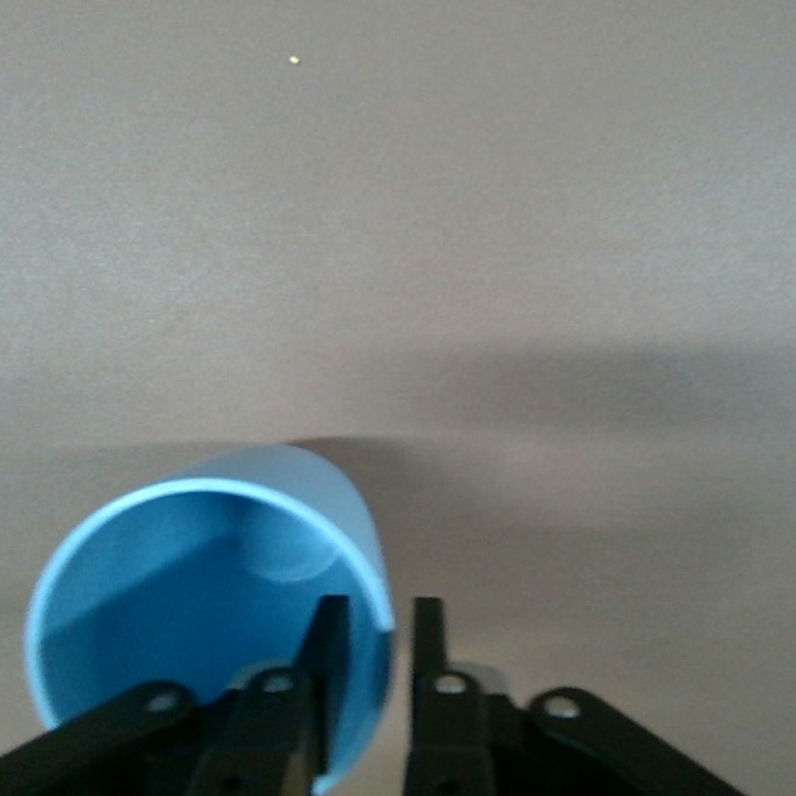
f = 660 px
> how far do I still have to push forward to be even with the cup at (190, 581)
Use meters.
0.041
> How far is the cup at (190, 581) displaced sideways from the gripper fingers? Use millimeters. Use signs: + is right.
-62
